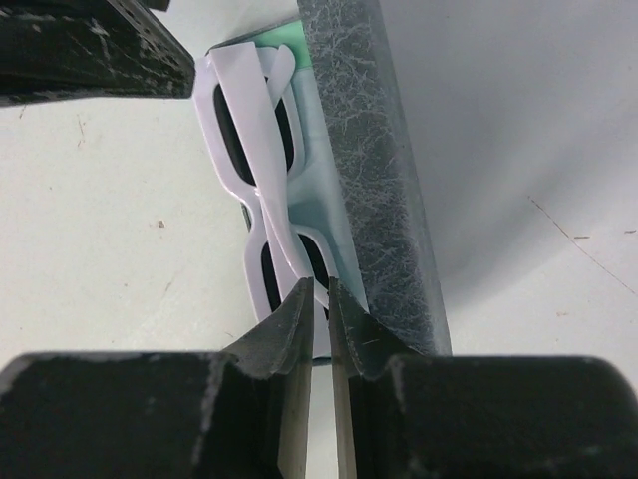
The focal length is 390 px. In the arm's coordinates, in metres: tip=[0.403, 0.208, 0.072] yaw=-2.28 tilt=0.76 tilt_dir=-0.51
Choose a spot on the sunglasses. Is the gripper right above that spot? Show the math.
Sunglasses: pixel (250, 150)
Spot straight below the gripper: (338, 262)
Gap right in the picture ≈ -0.032 m
Gap up in the picture ≈ 0.053 m
Picture right, in the arm's axes = (cos(yaw), sin(yaw)) = (cos(-2.28), sin(-2.28)) = (-0.651, -0.759)
Picture up, in the arm's axes = (-sin(yaw), cos(yaw)) = (0.759, -0.651)
Move = gap right * picture right + gap up * picture up = -0.032 * (-0.651, -0.759) + 0.053 * (0.759, -0.651) = (0.061, -0.010) m
Goal = tip + move = (0.403, 0.208) + (0.061, -0.010) = (0.464, 0.198) m
Length of the move = sqrt(0.061^2 + (-0.010)^2) = 0.062 m
Lined up (within 0.02 m)? 0.062 >= 0.02, so no
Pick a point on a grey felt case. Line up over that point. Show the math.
Grey felt case: pixel (369, 150)
Spot straight below the gripper: (338, 262)
Gap right in the picture ≈ 0.021 m
Gap up in the picture ≈ 0.047 m
Picture right, in the arm's axes = (cos(yaw), sin(yaw)) = (cos(-2.28), sin(-2.28)) = (-0.651, -0.759)
Picture up, in the arm's axes = (-sin(yaw), cos(yaw)) = (0.759, -0.651)
Move = gap right * picture right + gap up * picture up = 0.021 * (-0.651, -0.759) + 0.047 * (0.759, -0.651) = (0.022, -0.047) m
Goal = tip + move = (0.403, 0.208) + (0.022, -0.047) = (0.425, 0.161) m
Length of the move = sqrt(0.022^2 + (-0.047)^2) = 0.052 m
Lined up before the move (within 0.02 m)? 0.052 >= 0.02, so no
